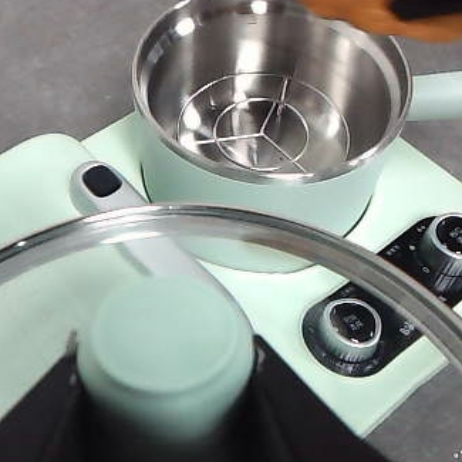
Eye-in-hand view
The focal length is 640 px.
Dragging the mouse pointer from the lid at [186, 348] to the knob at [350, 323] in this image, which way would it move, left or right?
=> Right
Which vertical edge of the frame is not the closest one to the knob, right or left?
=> Left
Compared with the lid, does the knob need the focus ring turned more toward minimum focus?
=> No
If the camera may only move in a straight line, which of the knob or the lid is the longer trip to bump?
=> The knob
